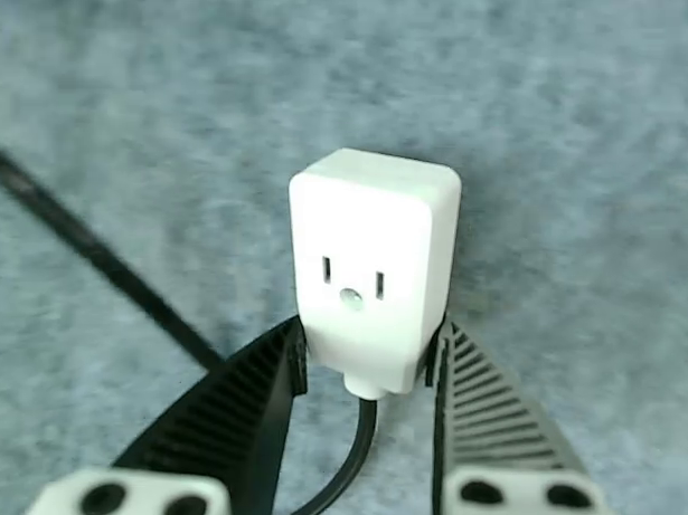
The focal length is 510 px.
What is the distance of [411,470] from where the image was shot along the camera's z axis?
0.527ft

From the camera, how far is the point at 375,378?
0.12 metres

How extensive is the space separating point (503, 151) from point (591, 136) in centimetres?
2.0

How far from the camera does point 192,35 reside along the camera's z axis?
3.87 inches

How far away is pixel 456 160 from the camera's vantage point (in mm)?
112

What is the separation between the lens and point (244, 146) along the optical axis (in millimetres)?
109

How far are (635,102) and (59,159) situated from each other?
0.12 metres

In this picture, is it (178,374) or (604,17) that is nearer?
(604,17)

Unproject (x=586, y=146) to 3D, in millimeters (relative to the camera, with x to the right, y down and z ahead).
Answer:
(54, -25, 114)

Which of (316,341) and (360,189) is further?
(316,341)

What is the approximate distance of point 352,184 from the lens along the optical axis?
97 millimetres

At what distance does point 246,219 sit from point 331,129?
2.9cm

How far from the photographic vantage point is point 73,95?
10.4 centimetres

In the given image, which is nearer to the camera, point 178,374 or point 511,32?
point 511,32

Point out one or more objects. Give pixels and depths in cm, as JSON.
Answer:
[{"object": "white outlet socket", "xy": [376, 251], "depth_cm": 10.2}]

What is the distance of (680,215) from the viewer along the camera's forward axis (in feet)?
0.40

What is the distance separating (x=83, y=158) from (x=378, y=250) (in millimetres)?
67

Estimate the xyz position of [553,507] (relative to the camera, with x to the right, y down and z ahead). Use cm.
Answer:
(3.0, 3.6, 7.4)
